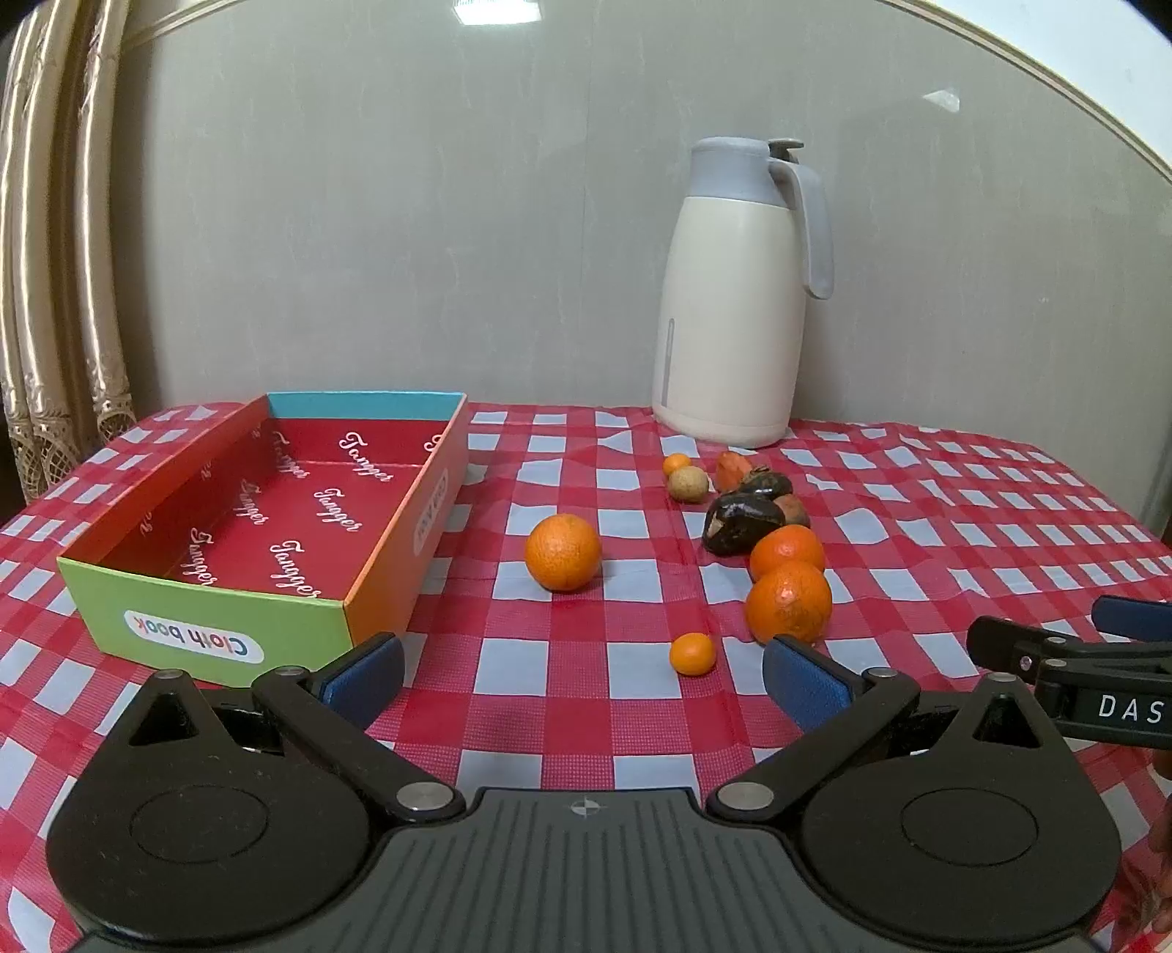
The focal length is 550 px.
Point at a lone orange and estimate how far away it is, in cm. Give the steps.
Pixel: (562, 552)
Edges: (562, 513), (562, 592)
Size in the image = 592 - 513 = 79 px
Physical size ≈ 3.9 cm
Depth = focal length * physical size / size in the image = 550 * 3.9 / 79 = 27.2 cm
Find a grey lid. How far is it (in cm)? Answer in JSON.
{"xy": [730, 171], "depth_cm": 36.7}
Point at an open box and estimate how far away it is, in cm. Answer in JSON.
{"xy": [220, 620], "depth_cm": 17.0}
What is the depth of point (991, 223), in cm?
47.3
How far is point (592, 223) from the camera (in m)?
0.506
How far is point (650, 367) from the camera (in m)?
0.576
